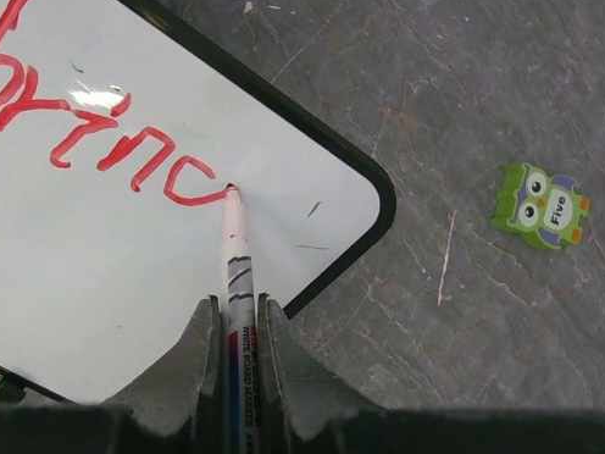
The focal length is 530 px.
1. What's the distance from my viewpoint to the spot at (232, 330)? Answer in inches. Round it. Number only.
4
2. between the spot at (497, 365) and the spot at (98, 118) which is further from camera
spot at (497, 365)
3. By how much does the camera's distance to the spot at (416, 360) exceed its distance to the spot at (114, 361)? Answer in inches. Round it. Number only.
5
4. is the spot at (145, 195) closer than 3 in to the camera
nope
5. distance camera the spot at (35, 342)
Answer in inches. Round it. Number only.
10
